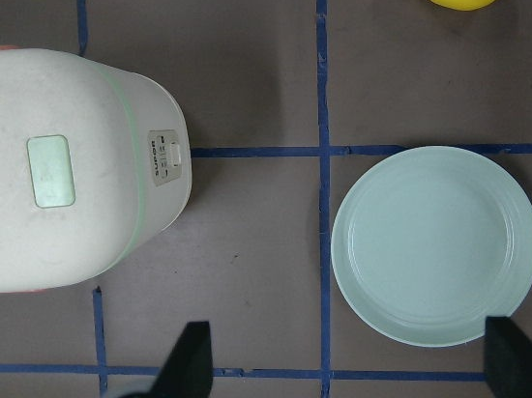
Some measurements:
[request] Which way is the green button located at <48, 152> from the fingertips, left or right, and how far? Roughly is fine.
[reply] Left by 18 centimetres.
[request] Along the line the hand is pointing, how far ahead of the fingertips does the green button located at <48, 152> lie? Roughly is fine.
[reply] 13 centimetres.
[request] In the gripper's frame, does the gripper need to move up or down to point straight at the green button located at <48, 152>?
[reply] Up.
